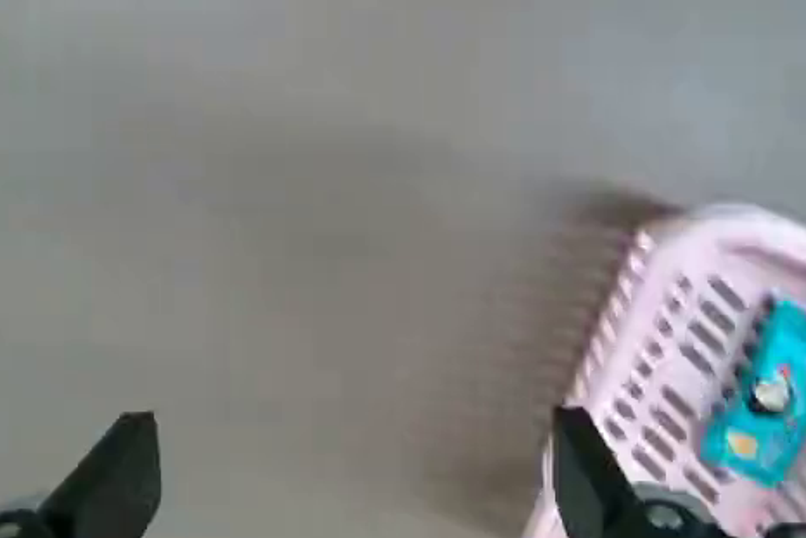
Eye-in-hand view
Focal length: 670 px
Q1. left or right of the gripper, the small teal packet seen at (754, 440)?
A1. Easy: right.

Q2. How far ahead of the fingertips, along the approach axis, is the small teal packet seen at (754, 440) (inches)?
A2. Around 11.8 inches forward.

